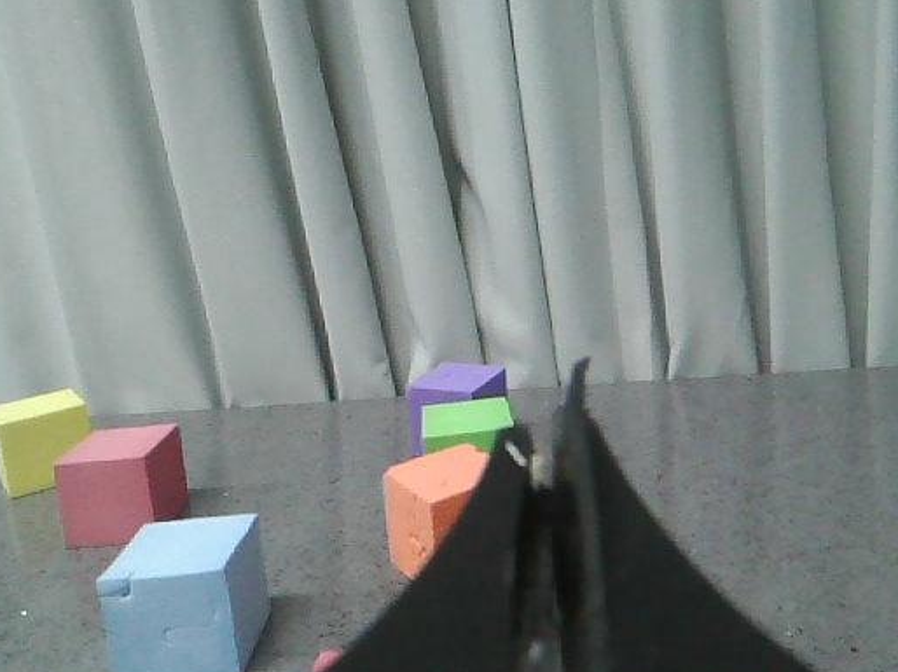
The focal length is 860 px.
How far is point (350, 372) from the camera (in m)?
0.84
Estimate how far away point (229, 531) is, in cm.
45.8
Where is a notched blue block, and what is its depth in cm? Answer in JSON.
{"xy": [182, 592], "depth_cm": 42.2}
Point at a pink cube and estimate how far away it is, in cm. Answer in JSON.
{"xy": [121, 479], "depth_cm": 57.3}
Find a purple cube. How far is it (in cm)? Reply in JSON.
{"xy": [451, 383], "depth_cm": 67.9}
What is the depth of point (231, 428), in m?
0.79
